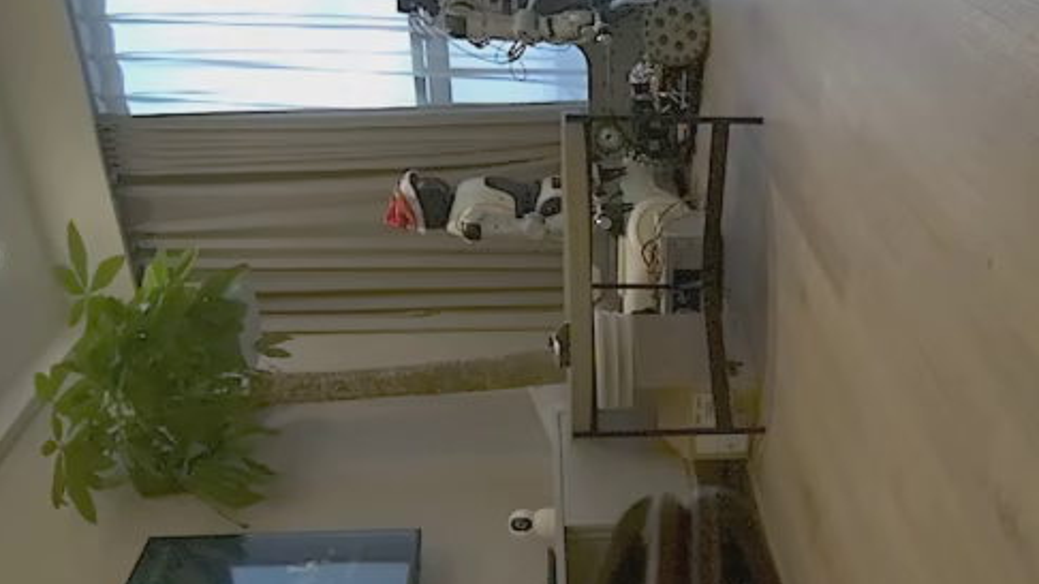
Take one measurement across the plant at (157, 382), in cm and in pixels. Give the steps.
Real span ≈ 79.5 cm
Opposite edges: (146, 494), (172, 251)
Apparent span = sqrt((172 - 146)^2 + (494 - 251)^2) = 244 px
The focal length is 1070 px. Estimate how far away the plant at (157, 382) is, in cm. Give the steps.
Depth = focal length * real span / apparent span = 1070 * 79.5 / 244 = 348.6 cm
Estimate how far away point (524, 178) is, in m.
3.73
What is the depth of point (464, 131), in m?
3.82
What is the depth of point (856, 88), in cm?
169.3
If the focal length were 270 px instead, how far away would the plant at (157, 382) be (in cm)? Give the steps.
Depth = focal length * real span / apparent span = 270 * 79.5 / 244 = 88.0 cm
